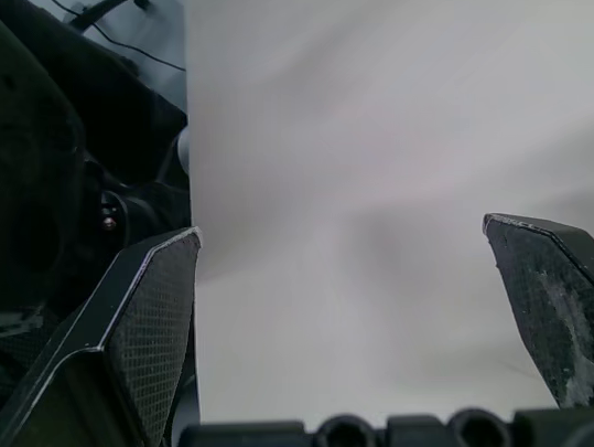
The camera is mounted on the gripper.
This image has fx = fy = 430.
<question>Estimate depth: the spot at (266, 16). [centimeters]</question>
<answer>21.6 centimeters</answer>
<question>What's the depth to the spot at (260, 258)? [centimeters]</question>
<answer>17.3 centimeters</answer>
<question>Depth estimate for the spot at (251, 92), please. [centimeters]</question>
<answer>20.4 centimeters</answer>
